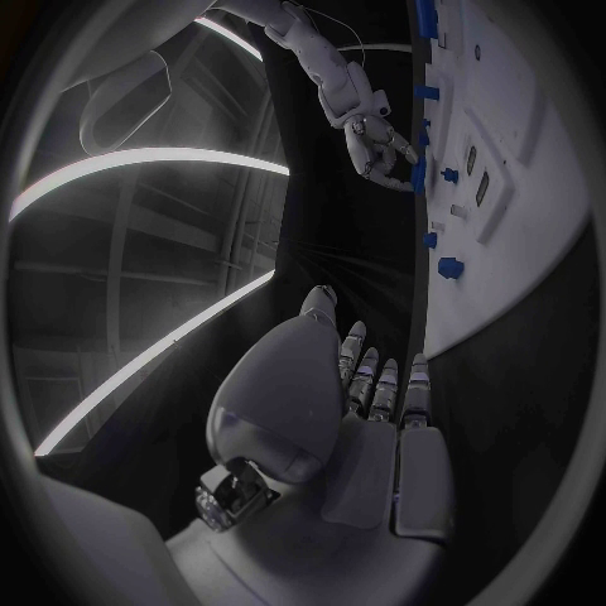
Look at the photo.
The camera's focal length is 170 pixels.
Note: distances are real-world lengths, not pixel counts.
> Measure the point at (x=157, y=224) to the point at (x=236, y=237), straight line. A rough figure will do. Use a full sentence.
The 3D distance between the point at (x=157, y=224) and the point at (x=236, y=237) comes to 1.1m.
> Which is further into the scene, the point at (x=196, y=236) or the point at (x=427, y=169)? Use a full sentence.
Of the point at (x=196, y=236) and the point at (x=427, y=169), the more remote from the camera is the point at (x=196, y=236).
> If I'm looking through this camera, how far away is the point at (x=236, y=237)? A rough figure will do. Use a full sentence.
In this image, the depth of the point at (x=236, y=237) is roughly 2.3m.
> For the log: distance between the point at (x=427, y=169) and the point at (x=196, y=236)? A rough figure will do. Use a full sentence.
The vector from the point at (x=427, y=169) to the point at (x=196, y=236) has a length of 2.3m.
> i need the depth for the point at (x=157, y=224)
A rough figure will do. Use a full sentence.
Relative to the camera, the point at (x=157, y=224) sits at a depth of 1.4m.
